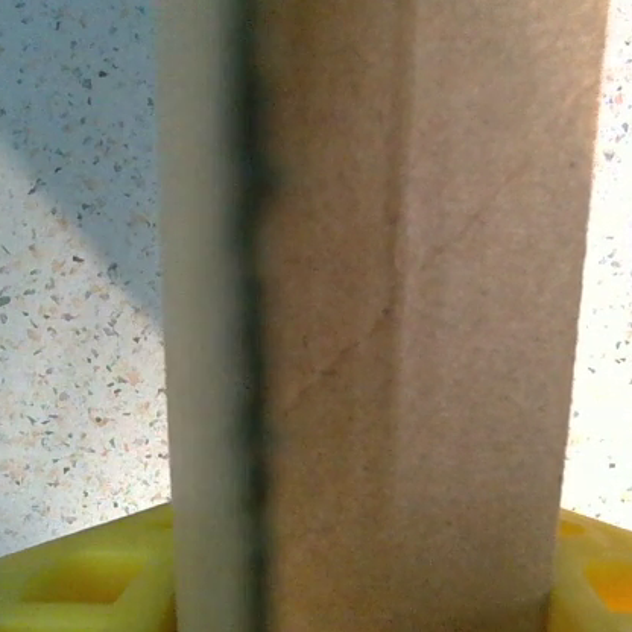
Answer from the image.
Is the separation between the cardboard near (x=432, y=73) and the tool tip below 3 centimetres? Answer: no
